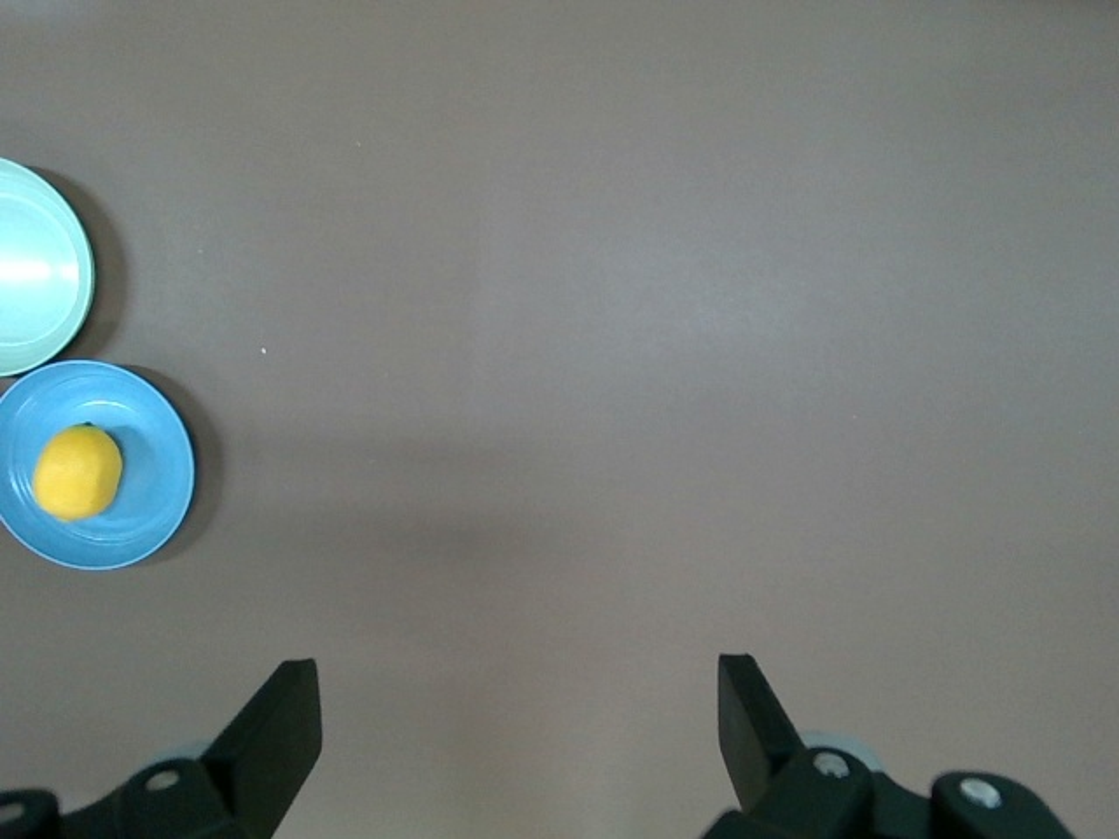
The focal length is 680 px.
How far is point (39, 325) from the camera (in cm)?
62.1
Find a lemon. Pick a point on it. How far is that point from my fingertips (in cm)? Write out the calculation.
Where the fingertips would meet: pixel (519, 668), depth ≈ 16.4 cm
Lemon: pixel (79, 474), depth ≈ 58.5 cm
Ahead = object depth - fingertip depth = 58.5 - 16.4 = 42.1 cm
Right of the fingertips ≈ -41.2 cm
Down from the fingertips ≈ -1.4 cm
Total distance = √(ahead² + right² + down²) = √(42.1² + (-41.2)² + (-1.4)²) = 58.9 cm
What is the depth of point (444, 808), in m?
0.68
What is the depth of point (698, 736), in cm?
67.1
